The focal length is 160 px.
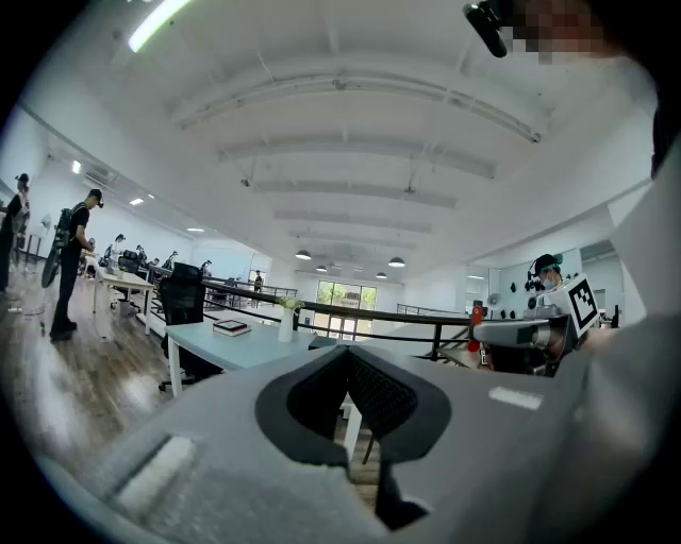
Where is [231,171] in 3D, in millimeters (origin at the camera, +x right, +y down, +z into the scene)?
(-2674, -2335, 3056)

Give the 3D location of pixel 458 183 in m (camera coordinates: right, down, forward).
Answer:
(2.556, -1.898, 2.872)

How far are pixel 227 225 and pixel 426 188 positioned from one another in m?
4.961

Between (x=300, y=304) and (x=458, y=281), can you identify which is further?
(x=458, y=281)

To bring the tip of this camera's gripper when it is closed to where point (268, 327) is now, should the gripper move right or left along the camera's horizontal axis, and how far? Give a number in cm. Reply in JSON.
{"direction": "left", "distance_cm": 65.6}

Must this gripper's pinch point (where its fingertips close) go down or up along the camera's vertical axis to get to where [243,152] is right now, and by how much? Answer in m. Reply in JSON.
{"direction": "up", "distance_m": 2.447}

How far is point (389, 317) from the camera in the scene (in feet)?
4.741

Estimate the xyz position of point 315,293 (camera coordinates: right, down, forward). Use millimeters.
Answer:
(-1233, 1145, 7123)

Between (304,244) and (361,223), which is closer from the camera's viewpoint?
(361,223)

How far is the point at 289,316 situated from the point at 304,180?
12.393 feet

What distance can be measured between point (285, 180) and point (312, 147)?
1.601 metres

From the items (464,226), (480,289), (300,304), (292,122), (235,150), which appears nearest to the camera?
(300,304)

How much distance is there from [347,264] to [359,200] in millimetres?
3524

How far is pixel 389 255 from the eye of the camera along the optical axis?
271.29 inches

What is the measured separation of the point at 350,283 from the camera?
7077 millimetres

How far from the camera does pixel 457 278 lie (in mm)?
3915

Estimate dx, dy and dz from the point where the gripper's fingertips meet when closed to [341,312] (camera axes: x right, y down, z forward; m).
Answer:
(-0.025, 0.365, 1.365)

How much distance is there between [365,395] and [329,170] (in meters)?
4.013

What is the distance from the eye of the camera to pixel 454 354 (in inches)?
43.21

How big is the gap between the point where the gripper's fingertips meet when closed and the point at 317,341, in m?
0.963

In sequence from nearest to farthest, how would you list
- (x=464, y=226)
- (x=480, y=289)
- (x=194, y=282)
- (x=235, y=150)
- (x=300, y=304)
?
(x=300, y=304)
(x=194, y=282)
(x=235, y=150)
(x=464, y=226)
(x=480, y=289)

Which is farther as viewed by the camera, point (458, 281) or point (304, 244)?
point (304, 244)

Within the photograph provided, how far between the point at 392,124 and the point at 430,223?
10.980ft

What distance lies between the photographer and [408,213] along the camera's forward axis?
14.197 ft

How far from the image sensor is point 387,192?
12.382ft

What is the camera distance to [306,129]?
7.194ft

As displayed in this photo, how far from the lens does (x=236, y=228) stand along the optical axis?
3.824 metres
